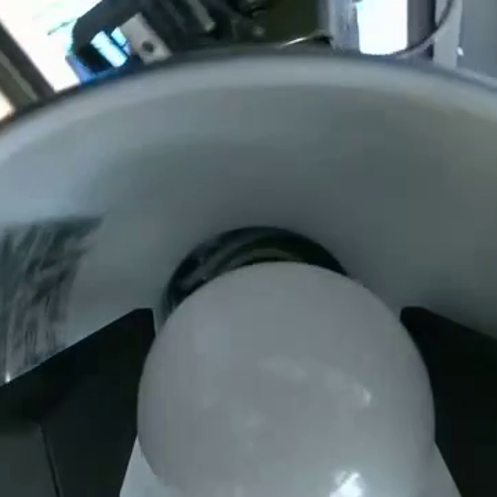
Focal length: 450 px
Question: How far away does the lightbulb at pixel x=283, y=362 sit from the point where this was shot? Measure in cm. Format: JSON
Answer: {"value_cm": 7.6}

